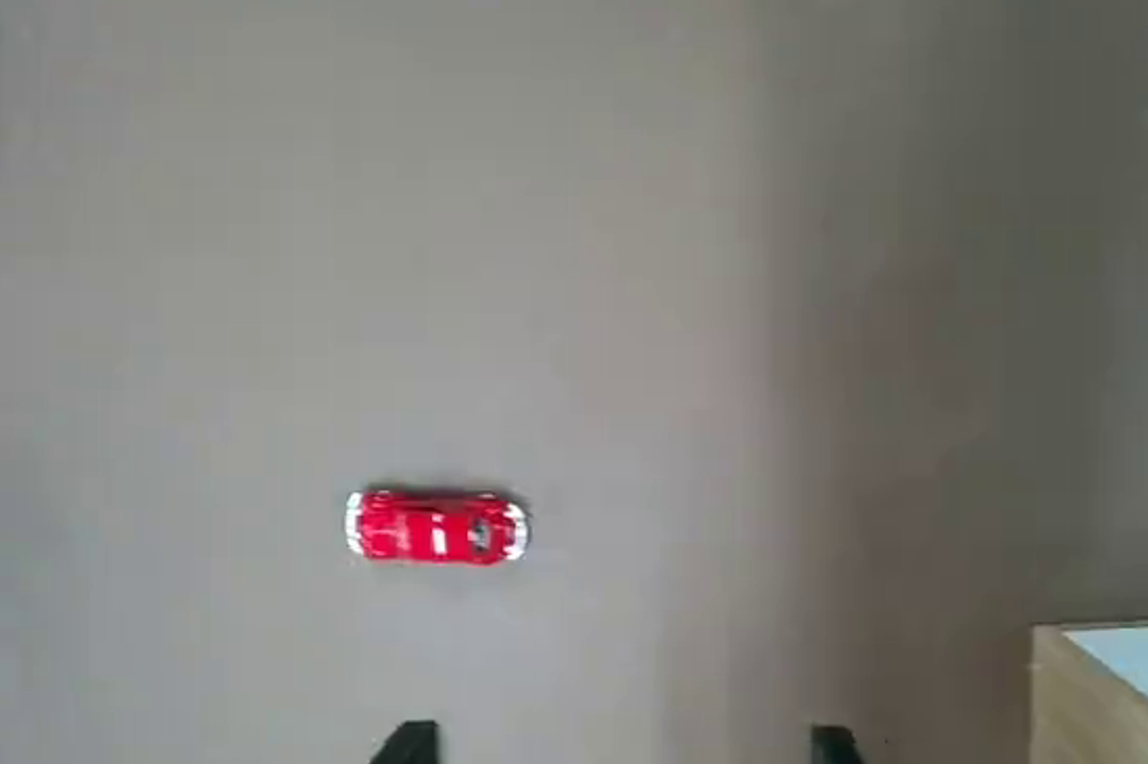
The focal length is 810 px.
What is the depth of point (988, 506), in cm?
54.5
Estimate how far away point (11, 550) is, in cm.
55.7
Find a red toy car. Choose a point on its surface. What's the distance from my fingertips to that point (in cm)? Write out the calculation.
Where the fingertips would meet: at (628, 750), depth ≈ 15.6 cm
Red toy car: at (481, 529), depth ≈ 53.5 cm
Forward = object depth - fingertip depth = 53.5 - 15.6 = 37.9 cm
Right of the fingertips ≈ -11.7 cm
Down from the fingertips ≈ -2.3 cm
Straight-line distance = sqrt(forward^2 + right^2 + down^2) = sqrt(37.9^2 + (-11.7)^2 + (-2.3)^2) = 39.7 cm
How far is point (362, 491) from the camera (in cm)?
54.8
